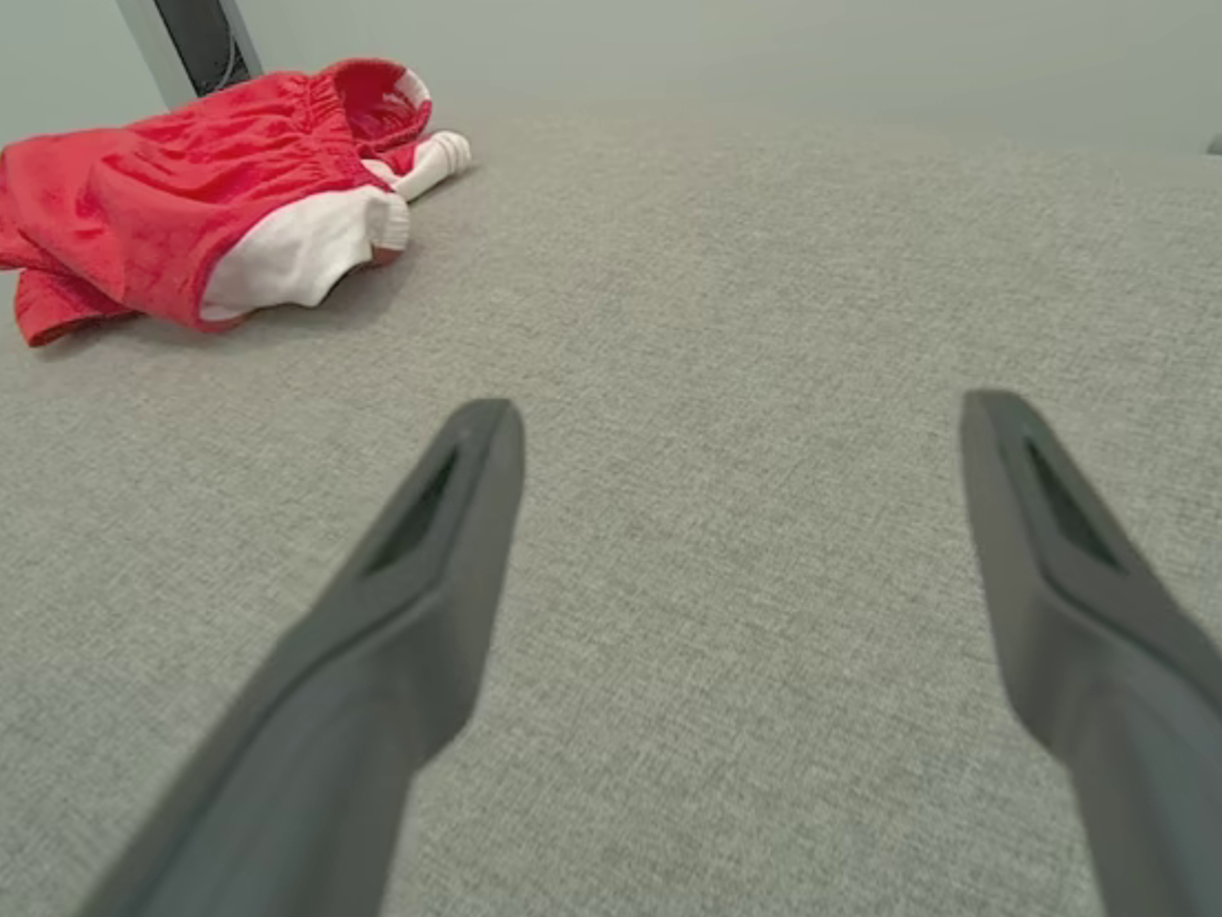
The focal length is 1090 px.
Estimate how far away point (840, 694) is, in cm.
21.8
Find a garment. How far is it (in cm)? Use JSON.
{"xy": [195, 215], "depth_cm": 37.0}
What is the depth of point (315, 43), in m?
1.09
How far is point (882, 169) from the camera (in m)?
0.43
